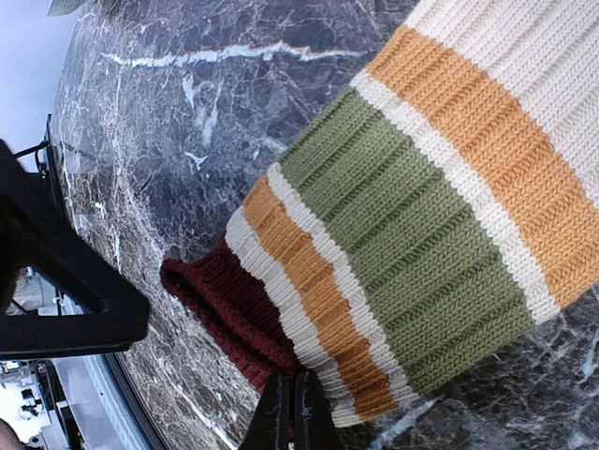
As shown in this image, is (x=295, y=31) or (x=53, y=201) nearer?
(x=295, y=31)

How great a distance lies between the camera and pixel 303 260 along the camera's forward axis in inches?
3.46

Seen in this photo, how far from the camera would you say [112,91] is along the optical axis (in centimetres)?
20.6

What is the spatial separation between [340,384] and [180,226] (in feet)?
0.322

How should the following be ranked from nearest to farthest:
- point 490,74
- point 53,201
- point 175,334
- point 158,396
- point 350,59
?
point 490,74
point 350,59
point 175,334
point 158,396
point 53,201

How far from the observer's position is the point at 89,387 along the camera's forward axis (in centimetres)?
30.3

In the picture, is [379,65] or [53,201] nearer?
[379,65]

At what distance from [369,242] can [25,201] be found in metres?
0.097

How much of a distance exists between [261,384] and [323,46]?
4.33 inches

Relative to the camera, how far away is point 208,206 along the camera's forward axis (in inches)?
4.96

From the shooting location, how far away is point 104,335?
0.082 meters

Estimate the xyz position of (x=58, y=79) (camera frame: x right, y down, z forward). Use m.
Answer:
(-0.429, -0.270, 0.443)

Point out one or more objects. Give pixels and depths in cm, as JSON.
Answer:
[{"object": "veined marble table", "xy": [140, 112], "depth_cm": 16.9}, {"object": "ribbed-knit striped sock", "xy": [411, 234], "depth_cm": 6.8}]

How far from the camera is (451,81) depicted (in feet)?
0.193

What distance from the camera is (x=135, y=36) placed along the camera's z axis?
18.4cm

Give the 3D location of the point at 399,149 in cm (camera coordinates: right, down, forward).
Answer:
(2.5, -1.7, 6.9)

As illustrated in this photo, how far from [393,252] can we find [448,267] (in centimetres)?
1.3

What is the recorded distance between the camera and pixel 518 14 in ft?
0.147
